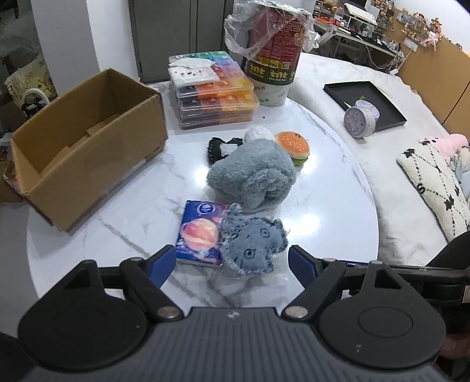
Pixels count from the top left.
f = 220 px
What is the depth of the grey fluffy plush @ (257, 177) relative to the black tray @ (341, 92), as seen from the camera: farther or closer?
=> Closer
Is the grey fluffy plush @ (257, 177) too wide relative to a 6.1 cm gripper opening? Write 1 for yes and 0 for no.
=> 1
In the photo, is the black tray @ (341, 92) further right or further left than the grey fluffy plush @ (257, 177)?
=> Right
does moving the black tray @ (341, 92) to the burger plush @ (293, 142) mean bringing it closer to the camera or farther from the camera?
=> Closer
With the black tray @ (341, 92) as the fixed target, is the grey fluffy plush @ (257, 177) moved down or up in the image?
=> Up
